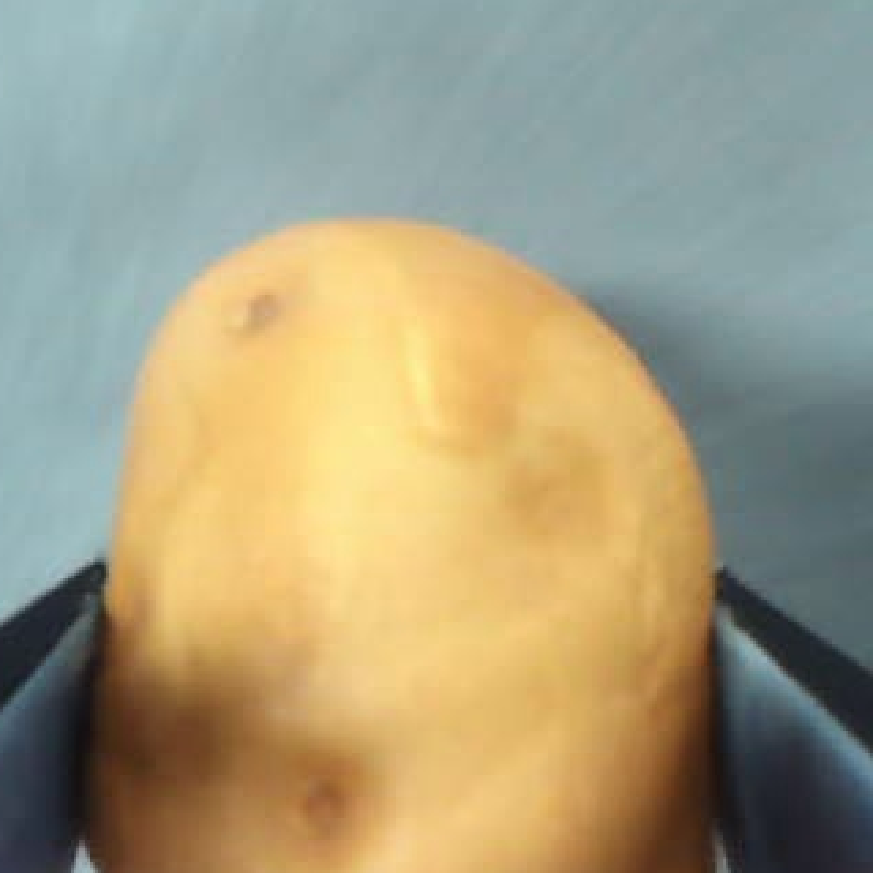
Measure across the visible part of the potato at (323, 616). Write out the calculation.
Real size ≈ 5.5 cm
Opposite edges: (109, 615), (709, 620)
Size in the image = sqrt((709 - 109)^2 + (620 - 615)^2) = 600 px
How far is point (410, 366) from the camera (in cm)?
10.4
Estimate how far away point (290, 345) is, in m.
0.109
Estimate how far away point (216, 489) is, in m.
0.105
